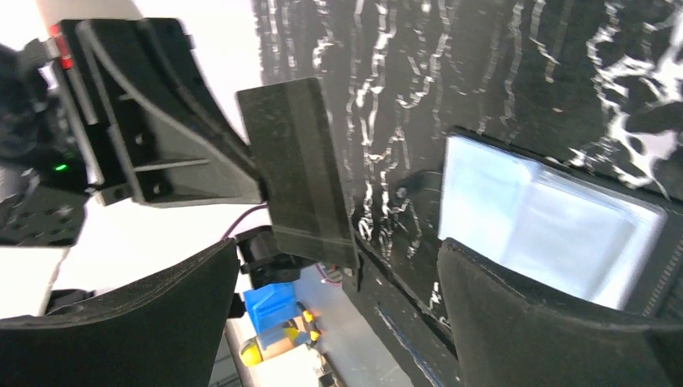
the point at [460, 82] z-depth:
25.5 centimetres
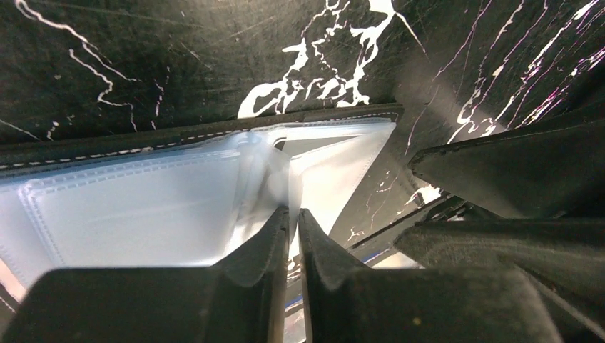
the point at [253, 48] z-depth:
8.3 centimetres
